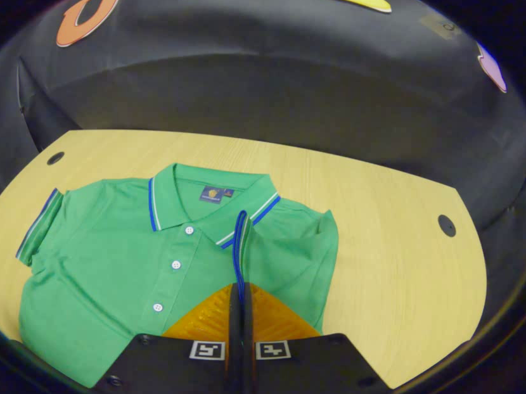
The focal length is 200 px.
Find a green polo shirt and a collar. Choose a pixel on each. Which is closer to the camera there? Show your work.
Green polo shirt: pixel (130, 239), depth ~ 20.1 cm
Collar: pixel (256, 198), depth ~ 25.8 cm
Compare the depths: 20.1 < 25.8
Closer to the camera: green polo shirt
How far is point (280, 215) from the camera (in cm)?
24.7
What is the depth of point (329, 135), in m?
0.323
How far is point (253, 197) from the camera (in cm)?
25.8
